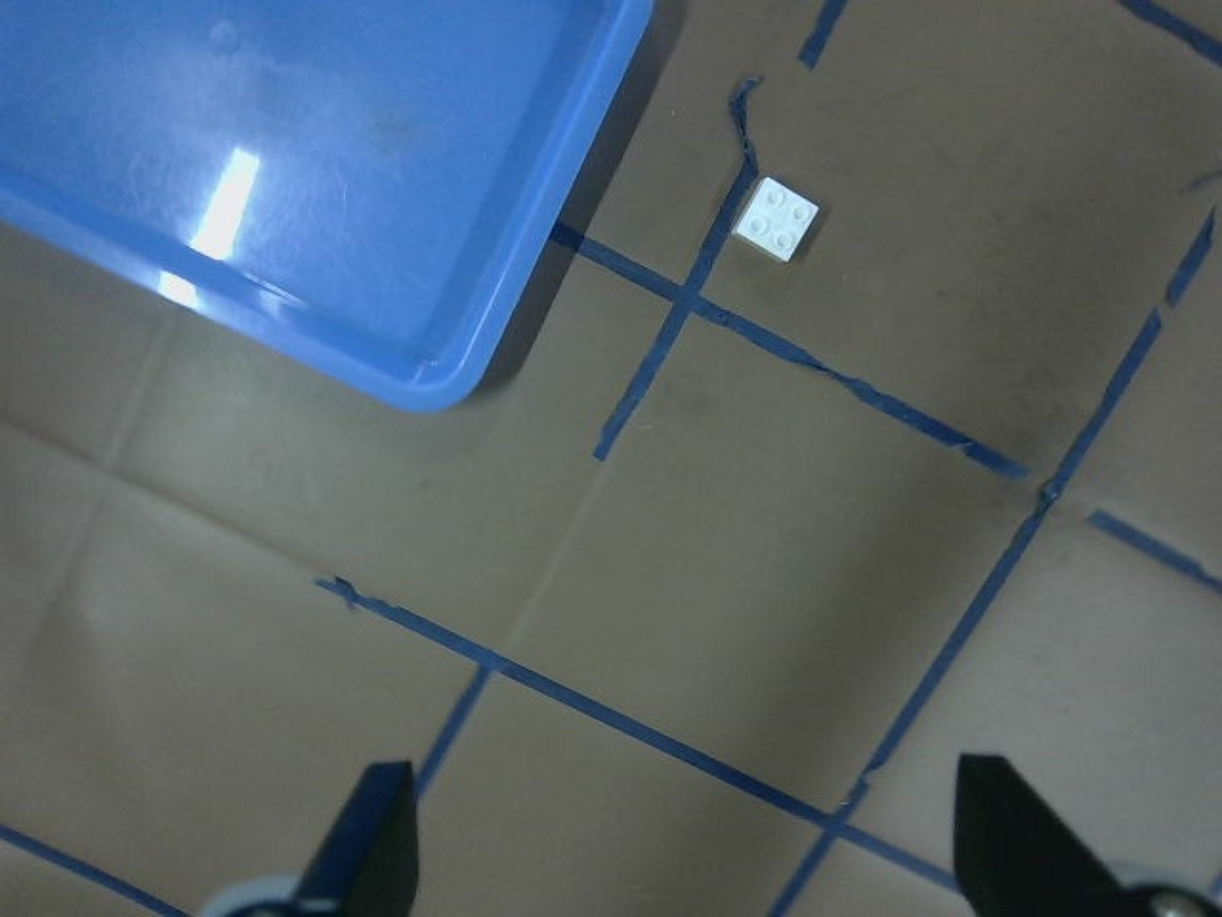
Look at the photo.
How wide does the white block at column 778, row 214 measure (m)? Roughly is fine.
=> 0.03 m.
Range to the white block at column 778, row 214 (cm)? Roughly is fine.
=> 46 cm.
